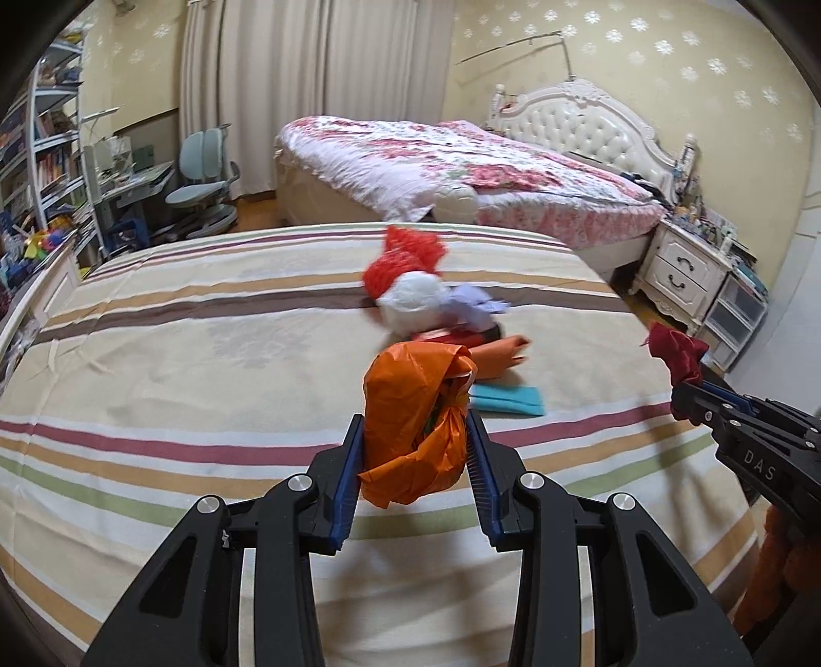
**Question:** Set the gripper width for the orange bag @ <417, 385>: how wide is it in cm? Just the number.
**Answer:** 3

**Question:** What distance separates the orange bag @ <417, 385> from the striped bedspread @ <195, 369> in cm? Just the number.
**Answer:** 18

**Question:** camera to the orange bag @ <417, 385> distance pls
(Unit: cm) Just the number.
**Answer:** 10

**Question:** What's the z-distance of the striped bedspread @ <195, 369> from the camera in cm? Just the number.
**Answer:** 18

